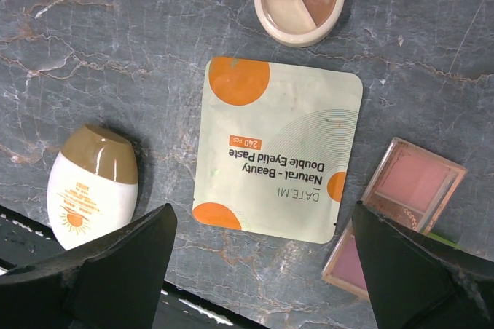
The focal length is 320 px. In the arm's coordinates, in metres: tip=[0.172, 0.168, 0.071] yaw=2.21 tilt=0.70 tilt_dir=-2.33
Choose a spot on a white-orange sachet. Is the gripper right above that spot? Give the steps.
White-orange sachet: pixel (280, 145)
Going straight down, the gripper lands at: (277, 182)
Error right in the picture ~ 0.002 m
Error up in the picture ~ 0.025 m
Picture right, in the arm's axes = (cos(yaw), sin(yaw)) = (cos(2.21), sin(2.21)) = (-0.597, 0.803)
Picture up, in the arm's axes = (-sin(yaw), cos(yaw)) = (-0.803, -0.597)
Move = error right * picture right + error up * picture up = 0.002 * (-0.597, 0.803) + 0.025 * (-0.803, -0.597) = (-0.021, -0.013) m
Target = tip + move = (0.172, 0.168) + (-0.021, -0.013) = (0.151, 0.155) m
Distance to move = sqrt((-0.021)**2 + (-0.013)**2) = 0.025 m
Lined up (within 0.02 m)? 0.025 >= 0.02, so no
